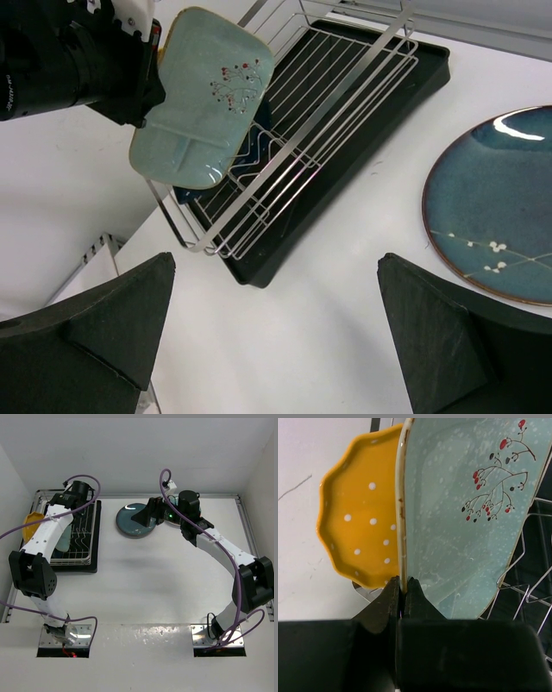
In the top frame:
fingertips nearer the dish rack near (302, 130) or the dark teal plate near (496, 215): dish rack
